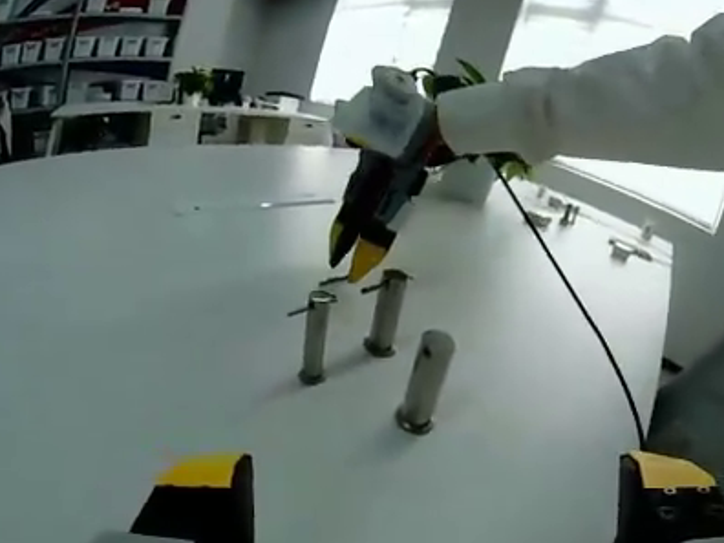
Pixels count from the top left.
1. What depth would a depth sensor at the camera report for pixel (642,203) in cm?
~184.6cm
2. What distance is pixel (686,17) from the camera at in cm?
~138.6cm
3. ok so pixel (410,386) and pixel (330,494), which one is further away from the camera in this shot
pixel (410,386)
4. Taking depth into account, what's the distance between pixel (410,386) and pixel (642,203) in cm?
~235.7cm
